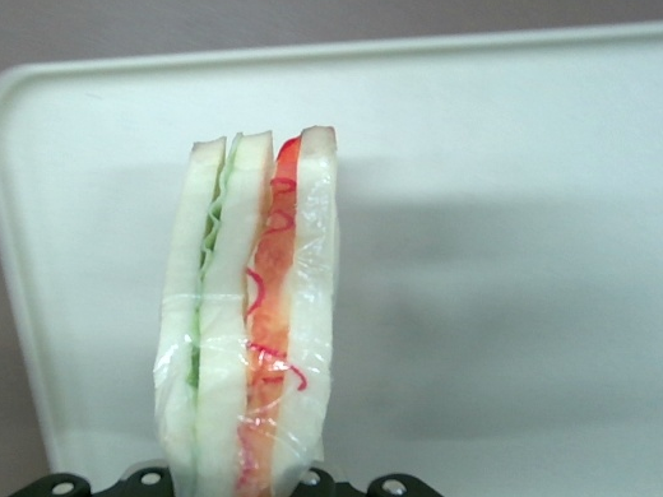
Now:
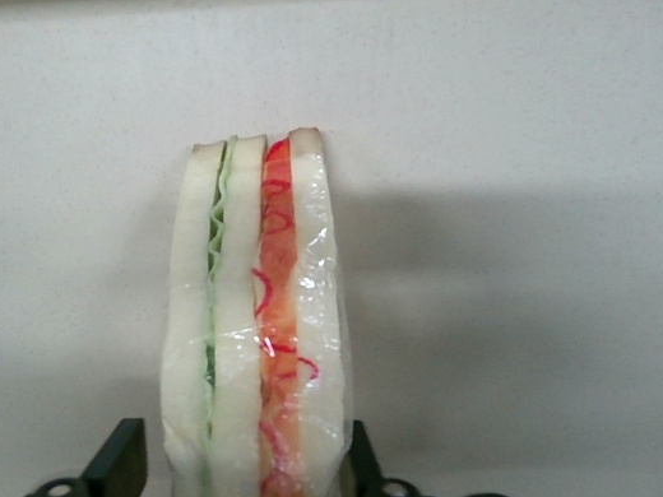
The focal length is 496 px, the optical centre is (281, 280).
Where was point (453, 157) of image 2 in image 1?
[528, 180]
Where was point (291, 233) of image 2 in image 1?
moved
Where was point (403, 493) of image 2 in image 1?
on the gripper
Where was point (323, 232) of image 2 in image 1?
moved
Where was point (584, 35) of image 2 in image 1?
[633, 88]
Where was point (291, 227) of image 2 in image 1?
moved
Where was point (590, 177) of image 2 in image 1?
[636, 195]
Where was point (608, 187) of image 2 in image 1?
[650, 203]
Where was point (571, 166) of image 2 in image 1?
[621, 186]
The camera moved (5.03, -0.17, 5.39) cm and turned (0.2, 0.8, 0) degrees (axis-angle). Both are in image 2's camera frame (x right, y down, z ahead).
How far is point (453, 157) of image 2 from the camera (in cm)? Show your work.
Same point in image 1: (528, 180)
Lens distortion: small
With the camera's turn undone = (528, 180) rotated by (-0.2, -0.8, 0) degrees = (519, 182)
Shift in x = 519 - 453 = 66 px
Pixels from centre = 519 - 281 = 238 px
Depth = (focal length * move right - pixels from centre * move ahead) / shift = (496 * 5.03 - 238 * 5.39) / 66 = (2494.88 - 1282.82) / 66 = 1212.06 / 66 = 18.4 cm
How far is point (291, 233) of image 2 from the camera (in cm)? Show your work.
Same point in image 1: it moved, so can't triangulate
Depth ≈ 14.1 cm
